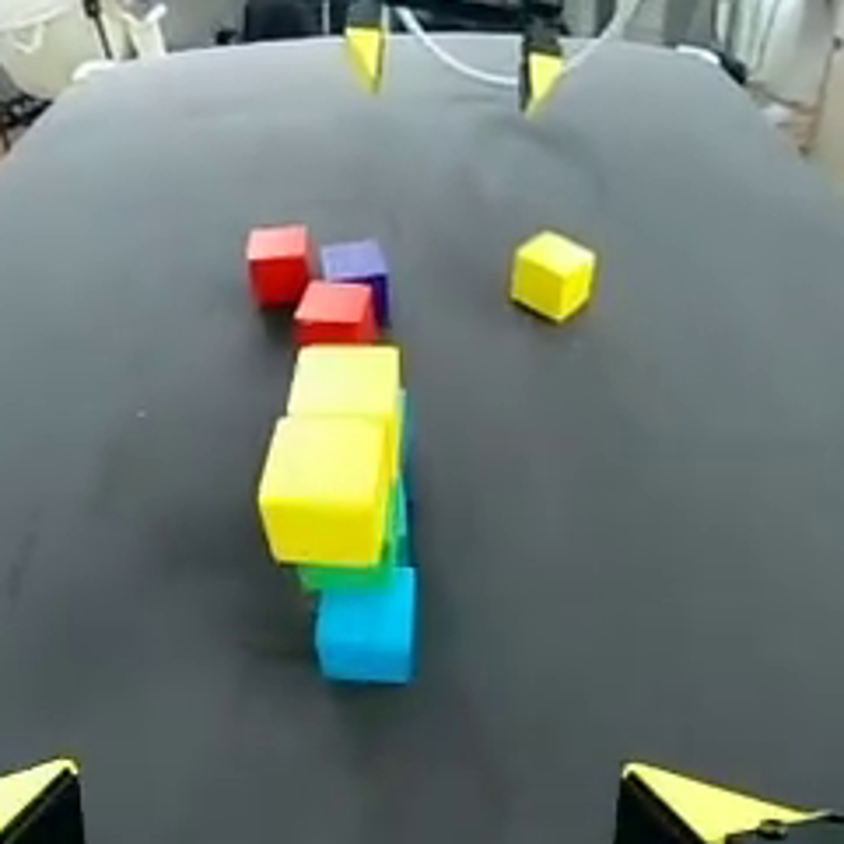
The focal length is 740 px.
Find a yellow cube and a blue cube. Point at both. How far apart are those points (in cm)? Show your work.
Yellow cube: at (323, 492), depth ≈ 19.0 cm
Blue cube: at (362, 632), depth ≈ 23.0 cm
Gap across the image ≈ 4.5 cm
Depth gap = 23.0 - 19.0 = 4.0 cm
Distance = √(gap across the image² + depth gap²) = √(4.5² + 4.0²) = 6.0 cm
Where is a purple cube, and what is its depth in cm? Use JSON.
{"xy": [355, 264], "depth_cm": 34.8}
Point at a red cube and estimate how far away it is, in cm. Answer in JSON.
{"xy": [278, 246], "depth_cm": 36.4}
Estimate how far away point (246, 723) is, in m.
0.246
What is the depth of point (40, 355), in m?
0.376
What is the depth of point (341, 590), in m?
0.234
